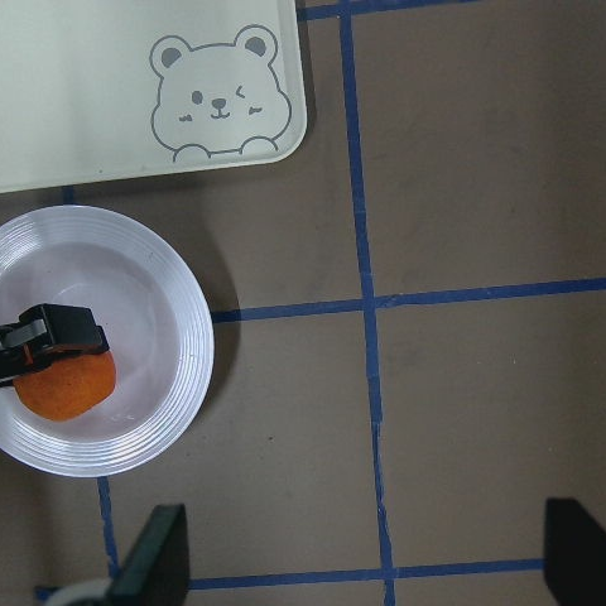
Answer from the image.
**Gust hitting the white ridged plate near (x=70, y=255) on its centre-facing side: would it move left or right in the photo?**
left

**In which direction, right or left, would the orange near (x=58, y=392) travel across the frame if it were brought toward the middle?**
right

